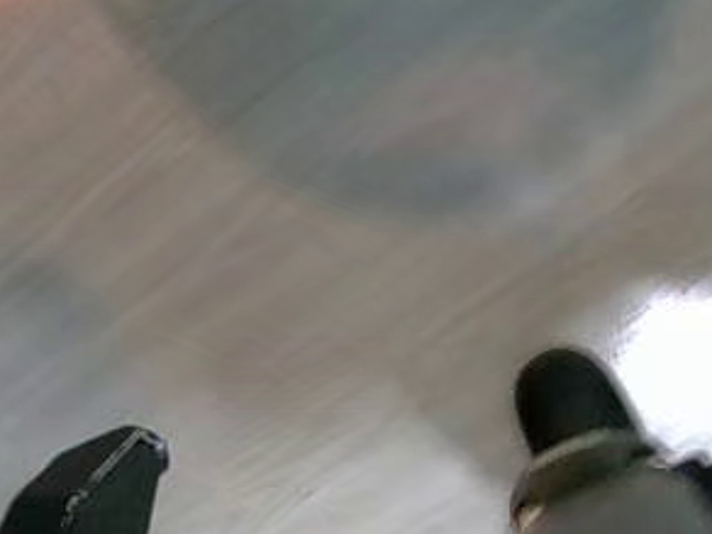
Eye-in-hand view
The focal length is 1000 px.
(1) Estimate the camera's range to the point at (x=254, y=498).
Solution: 0.622 m
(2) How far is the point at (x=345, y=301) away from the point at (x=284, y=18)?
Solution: 0.170 m
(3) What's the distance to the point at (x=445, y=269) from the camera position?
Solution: 0.589 m
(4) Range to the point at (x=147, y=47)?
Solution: 0.609 m
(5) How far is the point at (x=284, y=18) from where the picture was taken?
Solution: 0.592 m
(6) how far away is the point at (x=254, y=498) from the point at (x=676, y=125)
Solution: 0.338 m
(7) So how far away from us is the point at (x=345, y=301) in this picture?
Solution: 0.599 m
